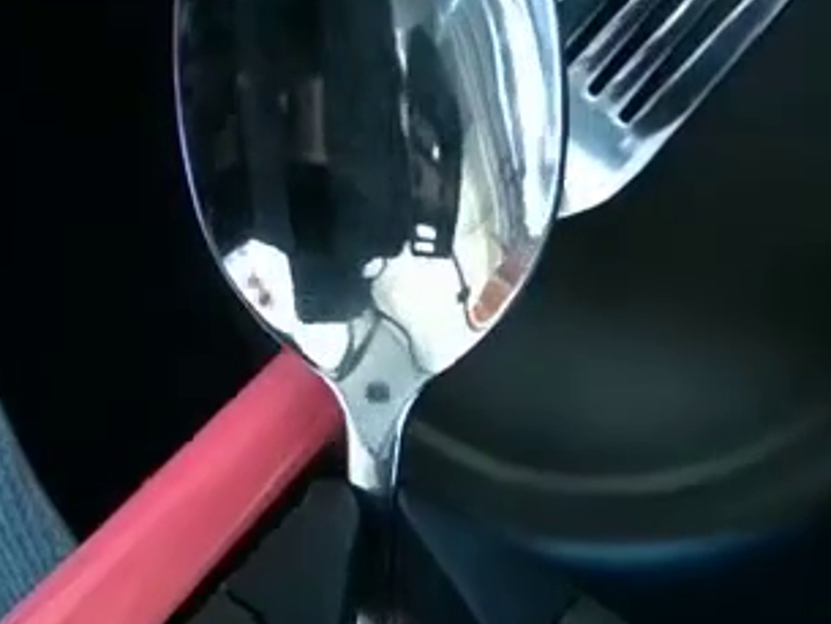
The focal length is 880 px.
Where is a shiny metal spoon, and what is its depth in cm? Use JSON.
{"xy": [369, 28], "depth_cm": 9.5}
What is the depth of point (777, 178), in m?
0.138
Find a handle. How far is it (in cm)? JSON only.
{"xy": [83, 622], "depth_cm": 9.3}
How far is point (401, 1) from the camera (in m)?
0.095
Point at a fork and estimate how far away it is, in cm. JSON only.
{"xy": [628, 107], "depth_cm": 14.1}
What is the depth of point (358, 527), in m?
0.091
